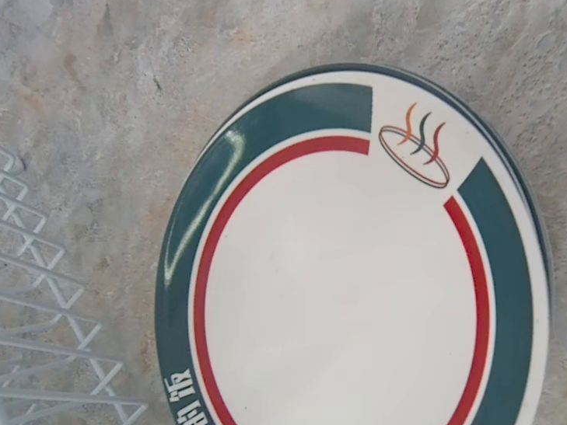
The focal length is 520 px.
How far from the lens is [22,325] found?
389 millimetres

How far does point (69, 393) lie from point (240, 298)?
0.161 m

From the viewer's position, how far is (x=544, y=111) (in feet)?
0.643

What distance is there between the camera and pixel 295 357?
9.28 inches

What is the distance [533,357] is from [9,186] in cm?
36.8

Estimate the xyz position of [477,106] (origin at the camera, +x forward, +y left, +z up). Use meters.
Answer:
(0.213, -0.080, 0.041)

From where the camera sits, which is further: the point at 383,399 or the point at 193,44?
the point at 193,44

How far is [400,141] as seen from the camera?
0.202 m

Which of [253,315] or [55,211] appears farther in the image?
[55,211]

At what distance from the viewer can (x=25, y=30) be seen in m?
0.406

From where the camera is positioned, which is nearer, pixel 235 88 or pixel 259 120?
pixel 259 120

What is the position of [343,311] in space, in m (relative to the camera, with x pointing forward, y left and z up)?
(0.227, -0.027, -0.042)

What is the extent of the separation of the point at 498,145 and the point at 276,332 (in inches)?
5.00

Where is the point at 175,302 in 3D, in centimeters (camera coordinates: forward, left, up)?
(25.7, 4.9, -4.1)

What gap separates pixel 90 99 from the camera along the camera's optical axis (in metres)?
0.361

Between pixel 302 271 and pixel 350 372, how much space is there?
4.9cm

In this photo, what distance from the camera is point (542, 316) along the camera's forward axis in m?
0.153

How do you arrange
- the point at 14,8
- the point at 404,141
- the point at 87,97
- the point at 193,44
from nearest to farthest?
the point at 404,141, the point at 193,44, the point at 87,97, the point at 14,8

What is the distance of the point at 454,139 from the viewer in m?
0.182

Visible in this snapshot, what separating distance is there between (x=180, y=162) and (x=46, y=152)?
0.393 ft

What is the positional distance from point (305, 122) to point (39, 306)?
0.239 meters

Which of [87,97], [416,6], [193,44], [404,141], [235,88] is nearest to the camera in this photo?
[404,141]

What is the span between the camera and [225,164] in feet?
0.804
